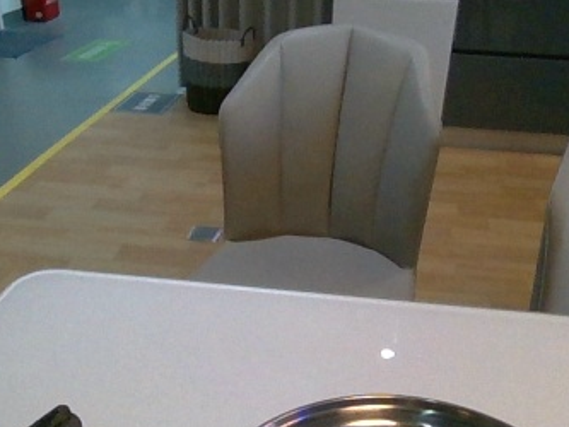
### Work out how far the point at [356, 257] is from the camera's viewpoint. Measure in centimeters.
151.8cm

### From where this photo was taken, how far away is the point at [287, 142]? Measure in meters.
1.539m

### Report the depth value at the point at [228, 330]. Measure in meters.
0.745m

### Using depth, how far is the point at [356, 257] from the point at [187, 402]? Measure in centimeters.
92.0cm

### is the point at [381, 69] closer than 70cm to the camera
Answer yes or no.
No

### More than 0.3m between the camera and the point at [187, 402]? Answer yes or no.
Yes

